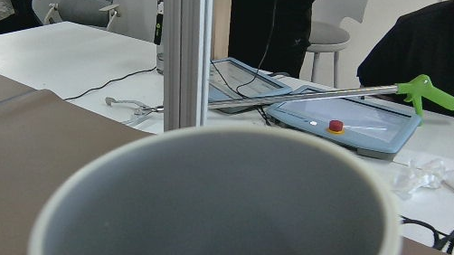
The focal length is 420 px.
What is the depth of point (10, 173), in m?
0.585
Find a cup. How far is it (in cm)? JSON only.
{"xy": [206, 233], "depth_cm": 13.7}
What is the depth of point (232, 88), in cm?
108.7
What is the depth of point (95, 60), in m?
1.360
